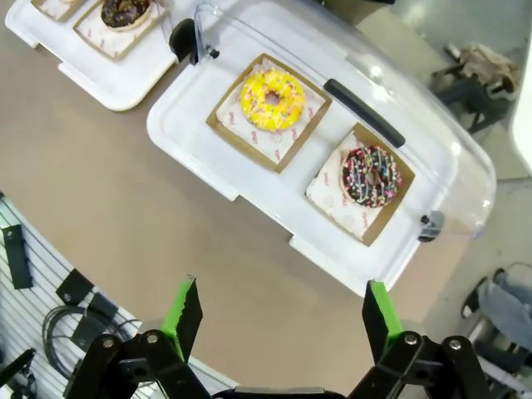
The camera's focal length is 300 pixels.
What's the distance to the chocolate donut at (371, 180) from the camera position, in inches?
The chocolate donut at (371, 180) sits about 17.0 in away.
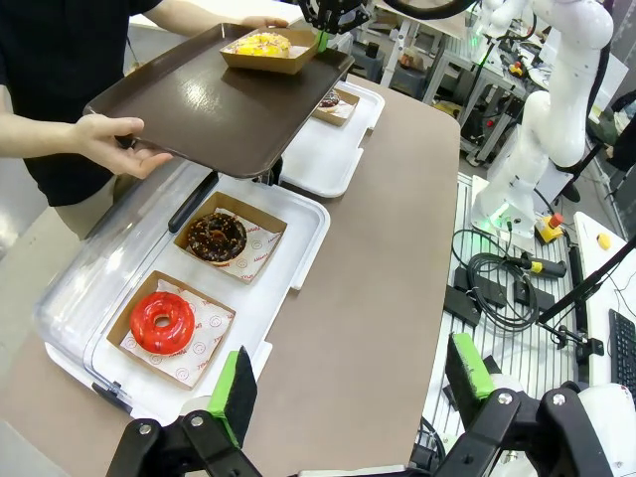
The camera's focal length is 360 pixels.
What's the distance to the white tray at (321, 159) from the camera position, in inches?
The white tray at (321, 159) sits about 29.6 in away.
